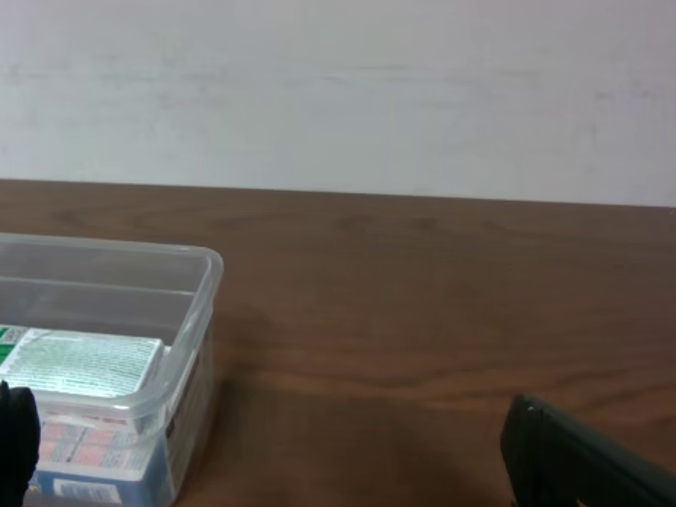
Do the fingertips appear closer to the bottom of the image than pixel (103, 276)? yes
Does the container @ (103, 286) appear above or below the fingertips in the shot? above
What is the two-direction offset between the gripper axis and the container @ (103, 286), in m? left 0.114; down 0.080
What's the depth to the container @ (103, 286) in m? 0.320
